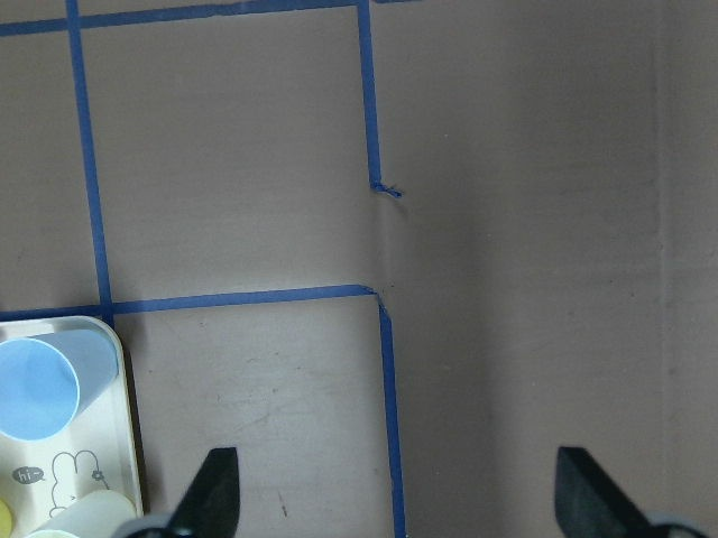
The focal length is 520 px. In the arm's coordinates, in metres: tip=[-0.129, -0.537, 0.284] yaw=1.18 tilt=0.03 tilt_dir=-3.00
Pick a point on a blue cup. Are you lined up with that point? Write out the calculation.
Blue cup: at (53, 374)
Spot straight below the gripper: (381, 311)
Error right in the image ≈ -0.282 m
Error up in the image ≈ -0.052 m
Image right, in the arm's axes = (cos(yaw), sin(yaw)) = (cos(1.18), sin(1.18)) = (0.381, 0.925)
Image up, in the arm's axes = (-sin(yaw), cos(yaw)) = (-0.925, 0.381)
Move = error right * image right + error up * image up = -0.282 * (0.381, 0.925) + (-0.052) * (-0.925, 0.381) = (-0.059, -0.281) m
Target = tip + move = (-0.129, -0.537) + (-0.059, -0.281) = (-0.188, -0.818) m
Length of the move = sqrt((-0.059)^2 + (-0.281)^2) = 0.287 m
Lined up (within 0.02 m)? 0.287 >= 0.02, so no
